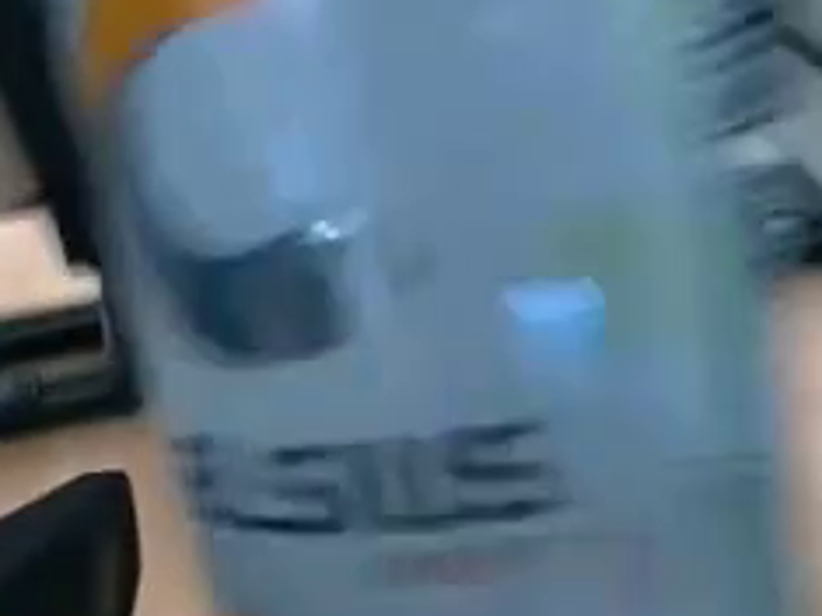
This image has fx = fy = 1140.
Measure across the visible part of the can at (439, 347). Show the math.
Real size ≈ 5.0 cm
Endpoints: (139, 374), (766, 319)
Size in the image = √((766 − 139)² + (374 − 319)²) = 629 px
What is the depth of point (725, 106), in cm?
8.5
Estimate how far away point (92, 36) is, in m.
0.08
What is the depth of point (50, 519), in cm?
9.3
